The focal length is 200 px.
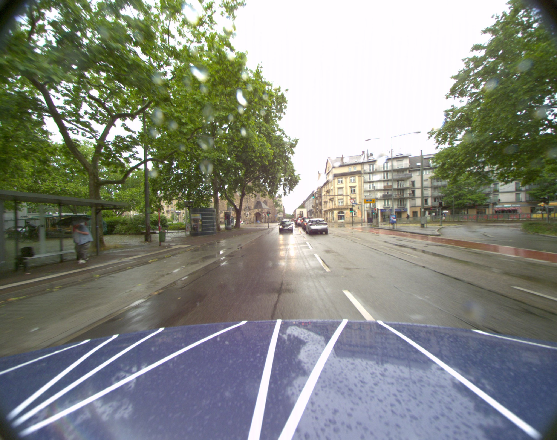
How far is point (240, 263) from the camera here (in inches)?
324

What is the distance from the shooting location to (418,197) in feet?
191

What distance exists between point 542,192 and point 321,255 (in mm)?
65763

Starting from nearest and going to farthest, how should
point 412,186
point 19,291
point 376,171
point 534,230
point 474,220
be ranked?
1. point 19,291
2. point 534,230
3. point 474,220
4. point 412,186
5. point 376,171

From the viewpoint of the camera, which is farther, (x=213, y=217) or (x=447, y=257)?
(x=213, y=217)

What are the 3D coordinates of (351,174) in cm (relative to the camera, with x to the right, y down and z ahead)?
(2280, -1515, 6237)

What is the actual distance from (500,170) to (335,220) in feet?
145

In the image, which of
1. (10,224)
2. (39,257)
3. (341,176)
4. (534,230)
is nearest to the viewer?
(10,224)

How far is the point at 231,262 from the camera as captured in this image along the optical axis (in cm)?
860

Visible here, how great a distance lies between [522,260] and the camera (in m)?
6.89

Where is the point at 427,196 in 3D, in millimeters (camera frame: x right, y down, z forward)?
(43330, -7535, 57143)

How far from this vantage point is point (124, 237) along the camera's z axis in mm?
19817

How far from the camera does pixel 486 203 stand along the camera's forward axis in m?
46.7

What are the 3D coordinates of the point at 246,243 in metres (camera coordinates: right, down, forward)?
(-2.55, 1.66, 14.92)

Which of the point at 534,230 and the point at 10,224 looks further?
the point at 534,230

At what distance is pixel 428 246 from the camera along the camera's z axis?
10.8 m

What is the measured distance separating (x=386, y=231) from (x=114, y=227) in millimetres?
32477

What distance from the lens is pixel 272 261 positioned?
27.0ft

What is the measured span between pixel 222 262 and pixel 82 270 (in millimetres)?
4911

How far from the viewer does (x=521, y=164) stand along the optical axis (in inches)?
568

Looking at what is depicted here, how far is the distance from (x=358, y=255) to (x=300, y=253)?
2689 millimetres

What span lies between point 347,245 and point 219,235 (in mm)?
13960

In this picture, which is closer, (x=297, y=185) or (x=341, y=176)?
(x=297, y=185)
